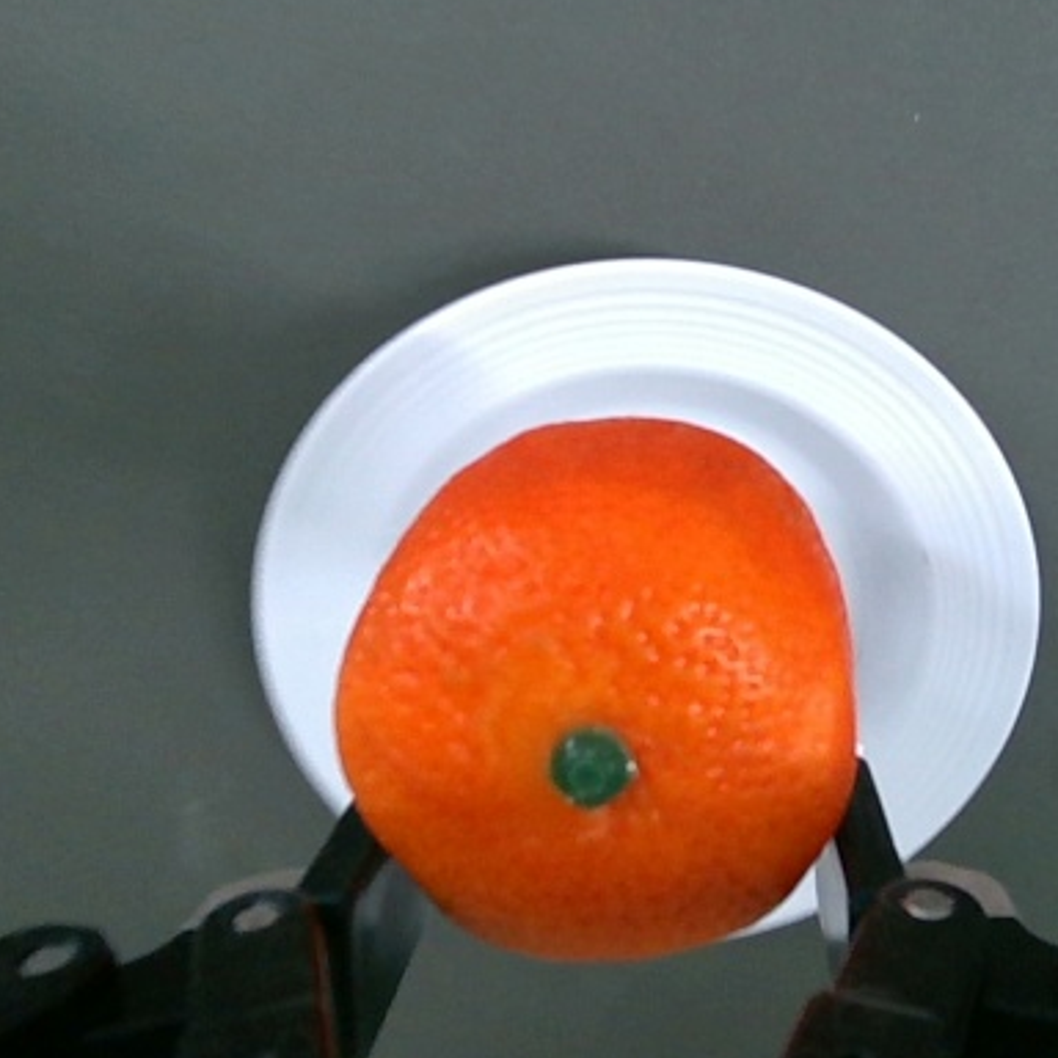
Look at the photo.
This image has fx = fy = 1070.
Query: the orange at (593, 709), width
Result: ~6.2 centimetres.
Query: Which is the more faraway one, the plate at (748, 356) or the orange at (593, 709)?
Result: The plate.
